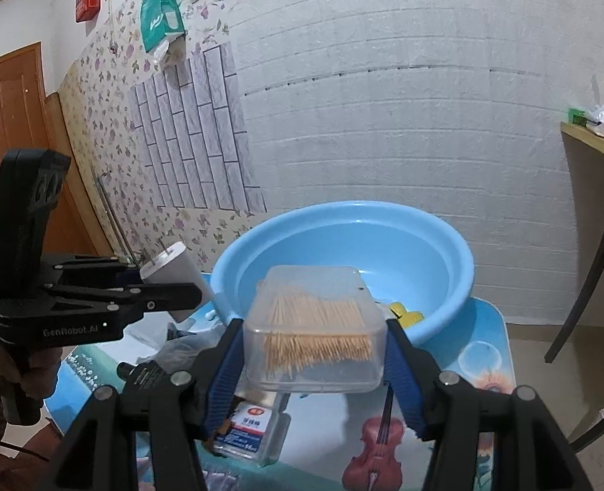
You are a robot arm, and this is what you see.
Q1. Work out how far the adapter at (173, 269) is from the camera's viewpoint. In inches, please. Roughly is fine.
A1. That's 7in.

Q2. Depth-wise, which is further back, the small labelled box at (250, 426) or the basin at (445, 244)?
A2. The basin is further.

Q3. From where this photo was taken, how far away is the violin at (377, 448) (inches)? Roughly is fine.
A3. Roughly 7in.

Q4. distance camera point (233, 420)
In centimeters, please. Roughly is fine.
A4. Maybe 19cm.

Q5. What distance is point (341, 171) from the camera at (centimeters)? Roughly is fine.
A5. The camera is 75cm from point (341, 171).

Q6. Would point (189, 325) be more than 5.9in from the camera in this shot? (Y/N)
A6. Y

